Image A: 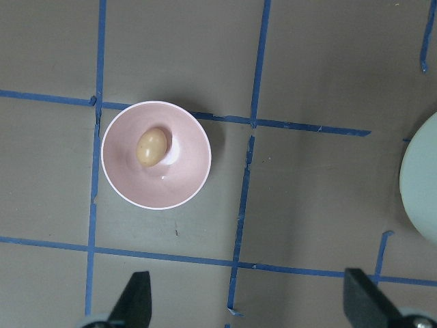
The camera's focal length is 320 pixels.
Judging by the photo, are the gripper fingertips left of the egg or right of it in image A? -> right
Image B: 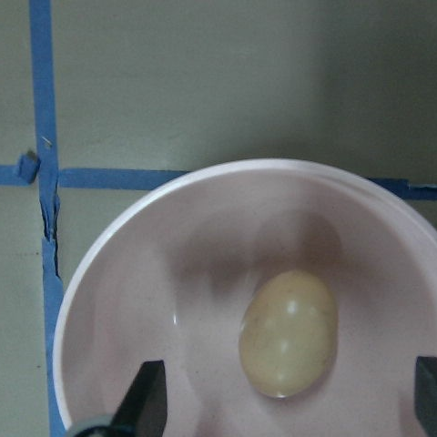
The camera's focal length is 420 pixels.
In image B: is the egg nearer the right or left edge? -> right
